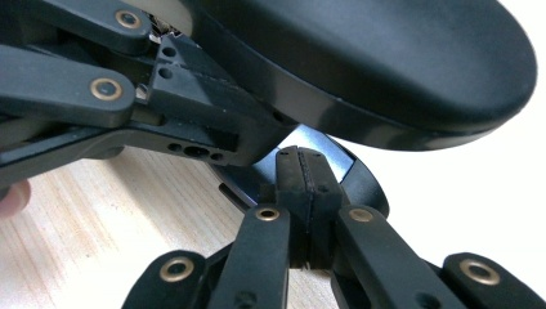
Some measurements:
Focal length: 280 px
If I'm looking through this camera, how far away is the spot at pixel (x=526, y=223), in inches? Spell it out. five inches
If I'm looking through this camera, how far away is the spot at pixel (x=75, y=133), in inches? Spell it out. two inches
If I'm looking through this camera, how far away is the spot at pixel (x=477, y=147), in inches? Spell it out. six inches
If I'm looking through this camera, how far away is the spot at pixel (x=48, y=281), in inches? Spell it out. four inches
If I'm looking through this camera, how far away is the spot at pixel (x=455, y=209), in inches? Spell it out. five inches
